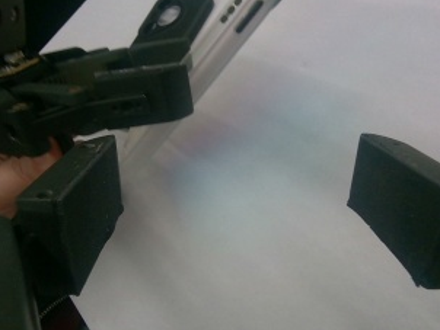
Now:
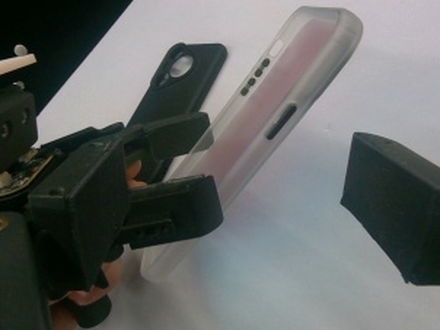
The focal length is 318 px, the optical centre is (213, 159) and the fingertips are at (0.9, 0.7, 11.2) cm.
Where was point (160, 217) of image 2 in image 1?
[136, 93]
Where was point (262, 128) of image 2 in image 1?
[232, 24]
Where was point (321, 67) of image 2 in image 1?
out of view
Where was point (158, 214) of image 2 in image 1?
[136, 94]
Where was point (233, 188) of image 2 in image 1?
[204, 81]
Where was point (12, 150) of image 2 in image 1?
[0, 42]
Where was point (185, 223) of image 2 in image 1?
[159, 104]
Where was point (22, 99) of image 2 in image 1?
out of view
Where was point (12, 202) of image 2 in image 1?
out of view
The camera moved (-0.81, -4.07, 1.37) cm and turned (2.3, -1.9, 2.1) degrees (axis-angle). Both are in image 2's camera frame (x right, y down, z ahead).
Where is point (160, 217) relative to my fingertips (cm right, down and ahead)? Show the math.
Match in image 1: (136, 93)
Lens distortion: small
With the camera's turn undone = (136, 93) rotated by (-2.3, 1.9, -2.1) degrees = (146, 109)
Shift in y = 109 - 217 = -108 px
Pixels from centre = 109 - 159 = -50 px
Depth = (focal length × move down - pixels from centre × move ahead) / shift = (318 × (-4.07) - (-50) × 1.37) / (-108) = (-1294.26 - (-68.5)) / (-108) = -1225.76 / (-108) = 11.3 cm
Right of the camera = (x - centre x) × depth / focal length = (160 - 213) × 11.3 / 318 = -1.9 cm
Down from the camera = (y - centre y) × depth / focal length = (217 - 159) × 11.3 / 318 = 2.1 cm
Offset = (right, down, depth) - fingertips = (-1.9, 2.1, 11.3) - (0.9, 0.7, 11.2) = (-2.8, 1.4, 0.1) cm
Is that point where the fingertips would close? maybe
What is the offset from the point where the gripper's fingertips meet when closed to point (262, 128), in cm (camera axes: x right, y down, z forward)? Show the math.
Match in image 1: (232, 24)
Lens distortion: small
With the camera's turn undone = (232, 24) rotated by (-2.3, 1.9, -2.1) degrees = (238, 38)
Shift in y = 38 - 128 = -90 px
Pixels from centre = 38 - 159 = -121 px
Depth = (focal length × move down - pixels from centre × move ahead) / shift = (318 × (-4.07) - (-121) × 1.37) / (-90) = (-1294.26 - (-165.77)) / (-90) = -1128.49 / (-90) = 12.5 cm
Right of the camera = (x - centre x) × depth / focal length = (262 - 213) × 12.5 / 318 = 1.9 cm
Down from the camera = (y - centre y) × depth / focal length = (128 - 159) × 12.5 / 318 = -1.2 cm
Offset = (right, down, depth) - fingertips = (1.9, -1.2, 12.5) - (0.9, 0.7, 11.2) = (1.0, -1.9, 1.3) cm
Is that point where the fingertips would close? no
